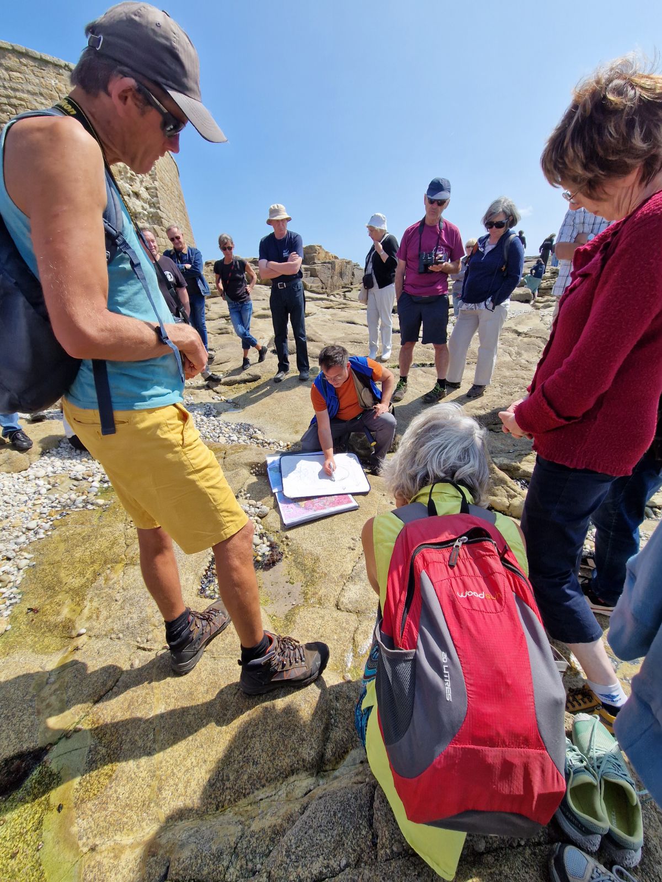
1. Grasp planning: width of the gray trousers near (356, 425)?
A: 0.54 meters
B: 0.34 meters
B
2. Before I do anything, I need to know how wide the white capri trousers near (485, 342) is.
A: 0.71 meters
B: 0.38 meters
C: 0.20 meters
B
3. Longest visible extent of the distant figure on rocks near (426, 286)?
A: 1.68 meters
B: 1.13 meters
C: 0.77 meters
A
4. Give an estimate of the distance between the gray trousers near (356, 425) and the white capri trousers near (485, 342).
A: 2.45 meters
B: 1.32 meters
B
